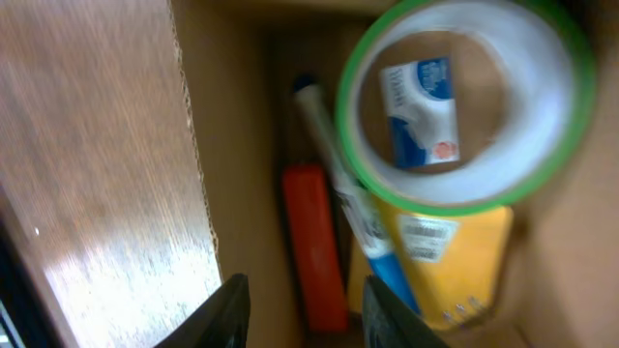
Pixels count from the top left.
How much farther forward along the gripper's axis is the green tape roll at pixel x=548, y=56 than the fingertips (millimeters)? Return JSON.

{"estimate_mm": 52}

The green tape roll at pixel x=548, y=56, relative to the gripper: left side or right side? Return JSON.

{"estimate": "right"}

